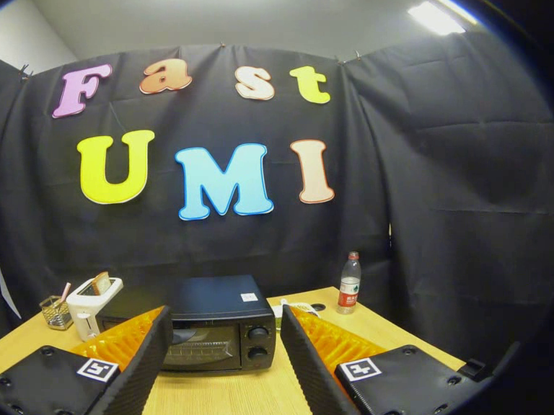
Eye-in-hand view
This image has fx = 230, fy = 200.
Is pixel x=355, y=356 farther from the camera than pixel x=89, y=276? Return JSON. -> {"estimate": false}
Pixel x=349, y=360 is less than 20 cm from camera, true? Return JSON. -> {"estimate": true}
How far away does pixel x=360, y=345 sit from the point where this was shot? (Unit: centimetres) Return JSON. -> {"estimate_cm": 8.9}
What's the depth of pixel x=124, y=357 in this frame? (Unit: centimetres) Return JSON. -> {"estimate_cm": 6.3}
